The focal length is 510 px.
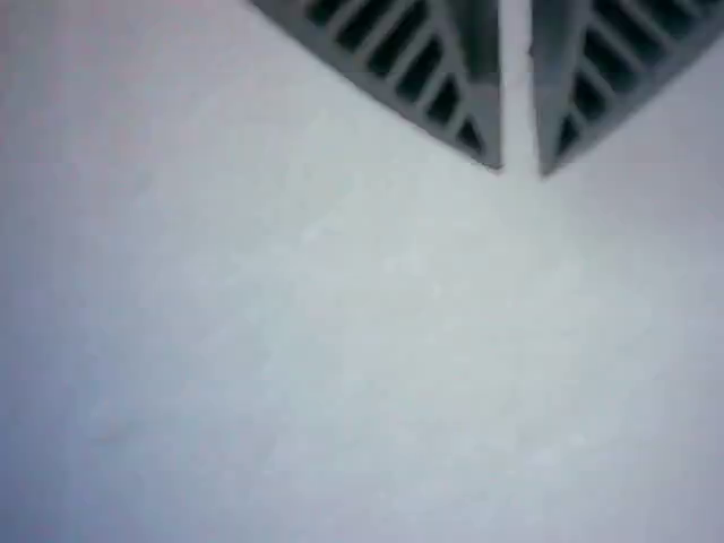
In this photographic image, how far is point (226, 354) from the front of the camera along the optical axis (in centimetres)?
17.1

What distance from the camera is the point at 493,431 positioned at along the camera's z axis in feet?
0.522

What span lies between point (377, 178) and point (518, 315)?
71 mm

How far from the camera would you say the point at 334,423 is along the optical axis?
0.162 meters

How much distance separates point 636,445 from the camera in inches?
6.14

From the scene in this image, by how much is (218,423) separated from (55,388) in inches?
2.24

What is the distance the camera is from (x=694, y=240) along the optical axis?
0.579 feet

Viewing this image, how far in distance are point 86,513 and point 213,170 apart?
12.2cm

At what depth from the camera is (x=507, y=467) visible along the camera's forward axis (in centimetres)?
15.5

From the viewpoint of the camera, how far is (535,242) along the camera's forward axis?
17.9 centimetres

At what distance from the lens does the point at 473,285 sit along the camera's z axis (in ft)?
0.573

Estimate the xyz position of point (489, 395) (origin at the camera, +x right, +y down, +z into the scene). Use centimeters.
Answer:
(4.1, 3.9, 16.3)

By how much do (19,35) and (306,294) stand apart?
0.175 m

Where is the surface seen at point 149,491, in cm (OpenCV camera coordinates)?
(-6.5, 6.7, 15.8)

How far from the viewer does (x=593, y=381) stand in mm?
163

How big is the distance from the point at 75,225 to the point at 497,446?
0.546 ft

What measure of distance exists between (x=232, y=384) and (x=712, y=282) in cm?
16.3

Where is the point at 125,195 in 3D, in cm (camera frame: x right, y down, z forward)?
(-8.9, -2.9, 19.3)
